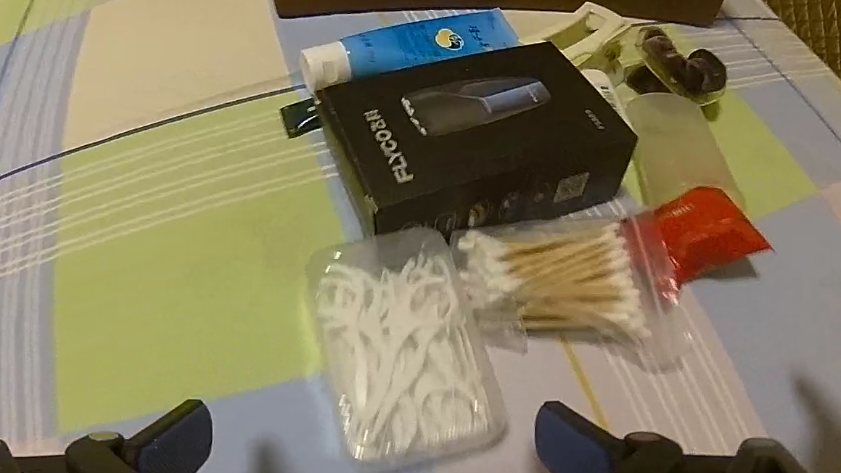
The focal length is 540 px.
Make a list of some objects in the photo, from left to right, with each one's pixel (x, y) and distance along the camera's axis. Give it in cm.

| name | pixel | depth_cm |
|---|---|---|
| blue white tube | [370, 53] | 28.7 |
| cotton swab pack | [411, 378] | 18.7 |
| black shaver box | [511, 135] | 21.9 |
| cotton swab pack | [612, 278] | 21.3 |
| translucent plastic cup | [678, 152] | 24.8 |
| red plastic packet | [702, 231] | 20.9 |

